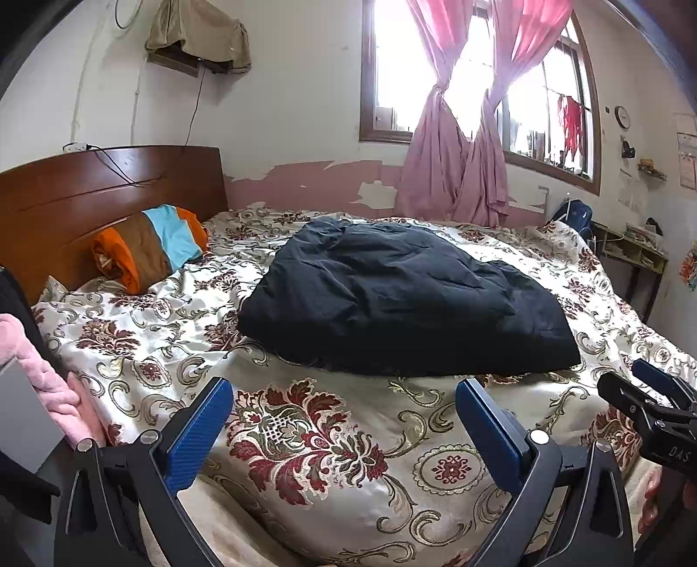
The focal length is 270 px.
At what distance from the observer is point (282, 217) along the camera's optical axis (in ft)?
4.29

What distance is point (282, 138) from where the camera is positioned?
1397 mm

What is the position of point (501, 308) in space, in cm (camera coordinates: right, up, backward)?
(22.5, -0.8, -34.0)

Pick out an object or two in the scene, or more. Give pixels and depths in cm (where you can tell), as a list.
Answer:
- floral bedspread [314,441]: 25.4 cm
- shelf [632,249]
- wooden headboard [87,192]
- dark navy padded garment [401,297]: 34.6 cm

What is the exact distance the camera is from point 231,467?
22.2 centimetres

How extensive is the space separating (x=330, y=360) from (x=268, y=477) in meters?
0.17

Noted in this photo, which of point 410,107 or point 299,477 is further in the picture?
point 410,107

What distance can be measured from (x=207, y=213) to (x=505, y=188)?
5.718 ft

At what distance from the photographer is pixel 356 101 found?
49.09 inches

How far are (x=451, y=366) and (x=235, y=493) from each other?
1.025ft

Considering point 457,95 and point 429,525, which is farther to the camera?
point 457,95

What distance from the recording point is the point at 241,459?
223 millimetres

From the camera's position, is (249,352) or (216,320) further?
(216,320)

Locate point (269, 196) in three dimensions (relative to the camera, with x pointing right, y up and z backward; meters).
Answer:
(-0.477, 0.677, -1.572)

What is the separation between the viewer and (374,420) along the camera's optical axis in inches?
11.80

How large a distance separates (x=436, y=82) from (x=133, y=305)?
1.82 meters

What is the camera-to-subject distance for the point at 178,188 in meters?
1.06

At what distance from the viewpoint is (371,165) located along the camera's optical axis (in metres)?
1.42
